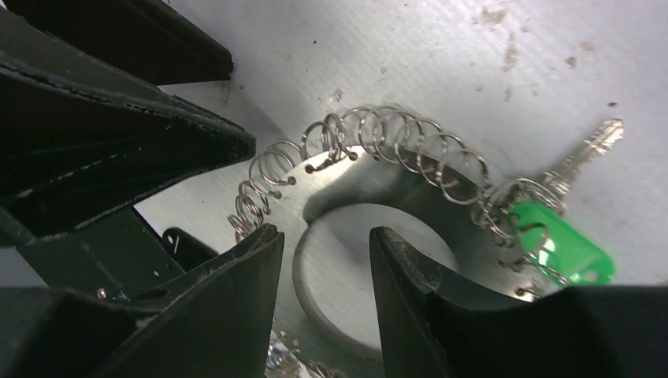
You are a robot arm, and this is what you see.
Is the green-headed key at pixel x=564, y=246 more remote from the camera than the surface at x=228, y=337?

yes

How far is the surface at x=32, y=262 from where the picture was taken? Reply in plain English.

The camera sees the surface at x=32, y=262 at a depth of 28.5 cm.

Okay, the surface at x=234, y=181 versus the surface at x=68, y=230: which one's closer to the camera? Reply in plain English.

Of the surface at x=68, y=230 and the surface at x=234, y=181, the one nearer the lens is the surface at x=68, y=230.

